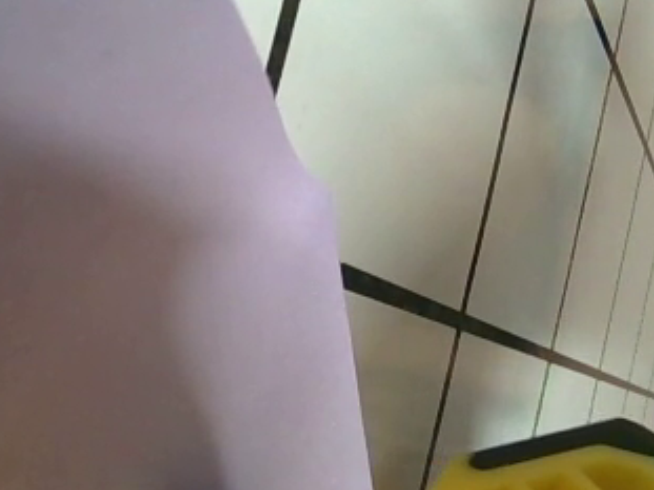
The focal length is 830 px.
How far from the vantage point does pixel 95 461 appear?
0.283 feet

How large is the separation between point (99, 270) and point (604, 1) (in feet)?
0.748

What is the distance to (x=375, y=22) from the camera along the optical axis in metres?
0.132

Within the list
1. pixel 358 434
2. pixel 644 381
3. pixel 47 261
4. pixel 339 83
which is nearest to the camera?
pixel 47 261

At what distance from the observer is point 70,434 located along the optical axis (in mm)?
82

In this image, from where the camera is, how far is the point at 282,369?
12.1 centimetres

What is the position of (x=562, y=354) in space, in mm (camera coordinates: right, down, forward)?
(80, 38, 301)

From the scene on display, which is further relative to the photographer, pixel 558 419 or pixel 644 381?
pixel 644 381

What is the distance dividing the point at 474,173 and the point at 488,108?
0.048 ft

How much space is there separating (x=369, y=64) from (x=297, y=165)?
2.6 cm

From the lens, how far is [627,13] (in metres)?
0.301

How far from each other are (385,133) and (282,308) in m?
0.040

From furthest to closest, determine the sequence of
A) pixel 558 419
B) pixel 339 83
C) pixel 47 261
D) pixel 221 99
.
pixel 558 419 → pixel 339 83 → pixel 221 99 → pixel 47 261

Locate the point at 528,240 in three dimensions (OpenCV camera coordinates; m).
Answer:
(0.054, -0.001, 0.236)

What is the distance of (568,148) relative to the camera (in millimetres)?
257

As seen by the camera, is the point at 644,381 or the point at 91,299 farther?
the point at 644,381

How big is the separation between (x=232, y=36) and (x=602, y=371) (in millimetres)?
324

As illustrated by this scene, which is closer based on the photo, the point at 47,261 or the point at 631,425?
the point at 47,261

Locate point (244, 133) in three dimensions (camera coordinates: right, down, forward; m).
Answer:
(-0.010, -0.014, 0.102)

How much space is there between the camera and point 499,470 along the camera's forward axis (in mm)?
154

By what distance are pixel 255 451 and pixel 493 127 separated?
104mm

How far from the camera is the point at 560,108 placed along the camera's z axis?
0.242 m

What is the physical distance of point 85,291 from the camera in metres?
0.082
